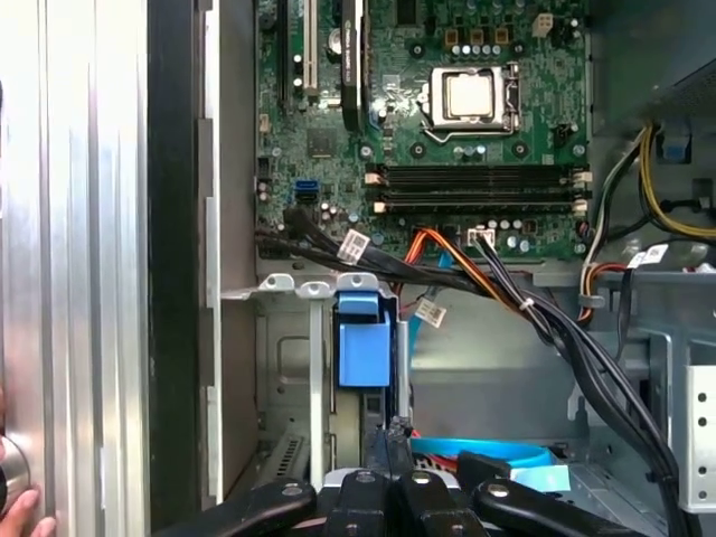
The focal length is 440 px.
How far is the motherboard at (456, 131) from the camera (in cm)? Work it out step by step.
Real span ≈ 24.4 cm
Edges: (258, 131), (587, 131)
Apparent span = 587 − 258 = 329 px
Distance = focal length × real span / apparent span = 440 × 24.4 / 329 = 32.6 cm
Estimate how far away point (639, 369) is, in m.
0.329
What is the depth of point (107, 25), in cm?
34.9
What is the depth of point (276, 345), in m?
0.343
